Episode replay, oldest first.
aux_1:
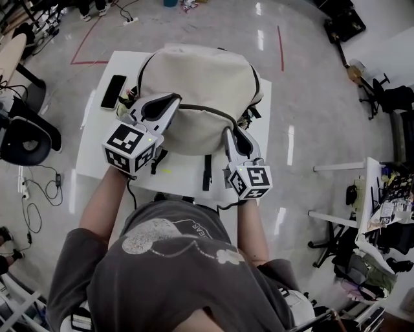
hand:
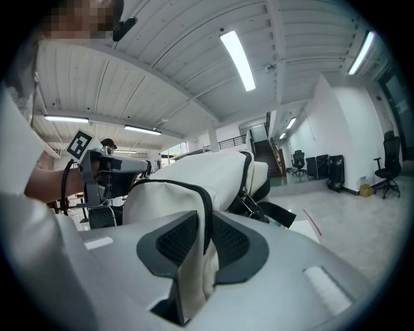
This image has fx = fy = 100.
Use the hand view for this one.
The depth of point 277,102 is 2.19 metres.
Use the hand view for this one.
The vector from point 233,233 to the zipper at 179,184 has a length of 0.09 metres.
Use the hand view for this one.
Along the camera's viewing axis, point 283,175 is 3.62 metres out.
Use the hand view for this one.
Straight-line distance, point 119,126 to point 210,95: 2.71 metres.
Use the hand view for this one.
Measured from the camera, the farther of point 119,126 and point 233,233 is point 119,126.
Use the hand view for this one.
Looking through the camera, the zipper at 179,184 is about 0.13 metres away.
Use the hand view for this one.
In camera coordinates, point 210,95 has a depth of 2.12 metres.
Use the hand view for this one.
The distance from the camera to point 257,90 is 1.96 metres.
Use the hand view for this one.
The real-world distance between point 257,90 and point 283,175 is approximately 3.58 metres.
